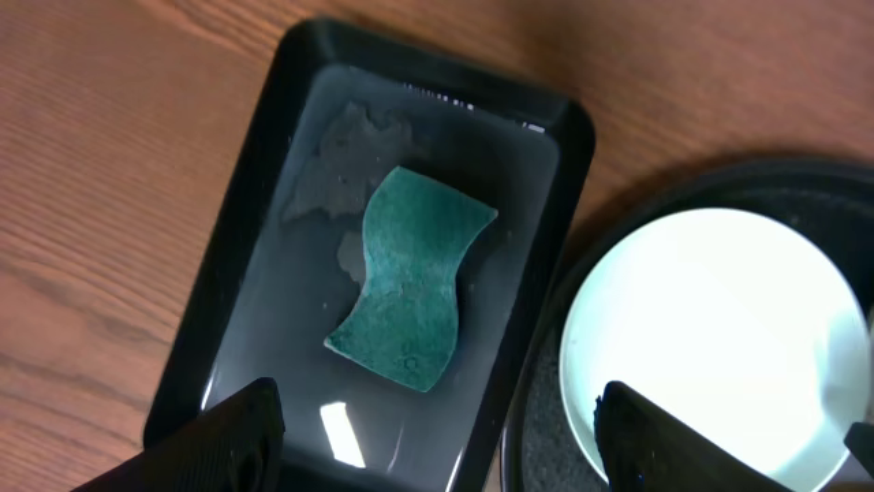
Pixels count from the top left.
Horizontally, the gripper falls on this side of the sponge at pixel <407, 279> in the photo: right
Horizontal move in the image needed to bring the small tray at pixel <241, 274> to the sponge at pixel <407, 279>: right.
